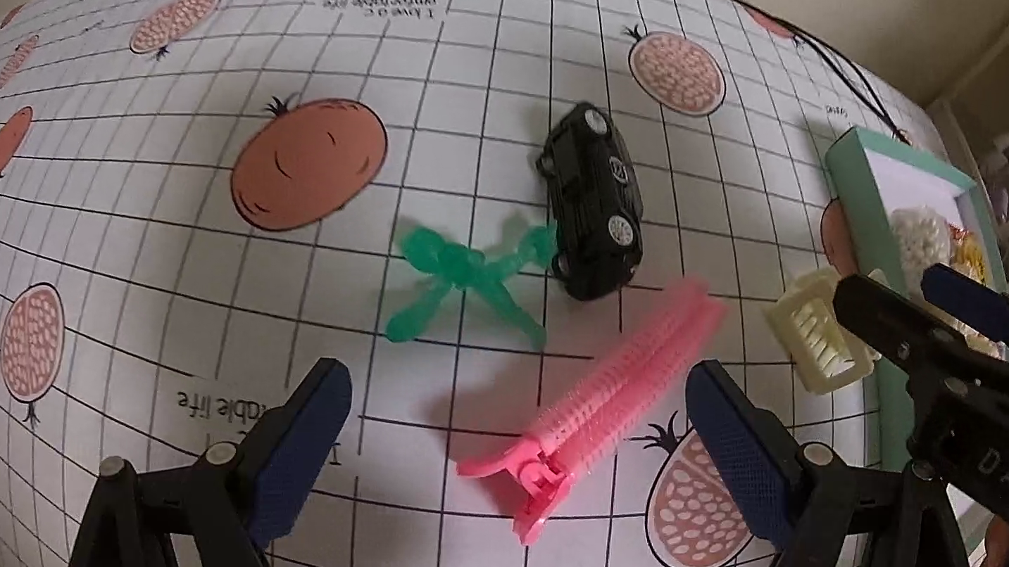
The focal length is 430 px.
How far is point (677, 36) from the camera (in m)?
0.235
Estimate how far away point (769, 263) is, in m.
0.179
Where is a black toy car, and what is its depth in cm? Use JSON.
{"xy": [586, 162], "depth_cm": 14.8}
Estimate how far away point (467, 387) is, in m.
0.139
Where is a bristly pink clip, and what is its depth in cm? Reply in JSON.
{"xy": [601, 410], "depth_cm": 12.2}
